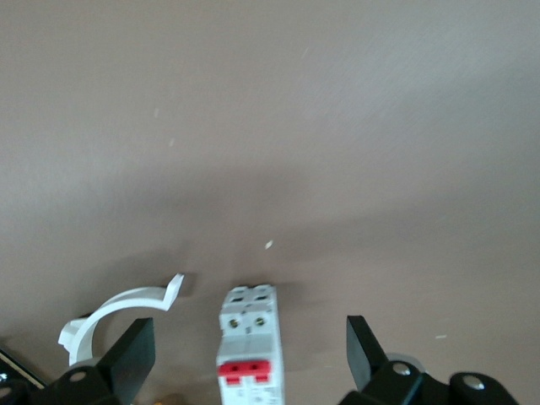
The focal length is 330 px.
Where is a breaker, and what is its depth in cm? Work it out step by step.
Pixel: (250, 356)
Edges: (219, 347), (280, 344)
Size in pixels = √((280 − 219)² + (347 − 344)²) = 61 px
True size ≈ 3.9 cm
Depth = focal length × true size ÷ size in pixels = 330 × 3.9 ÷ 61 = 21.1 cm
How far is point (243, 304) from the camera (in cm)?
22.4
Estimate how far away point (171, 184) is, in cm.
23.9
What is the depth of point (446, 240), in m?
0.24
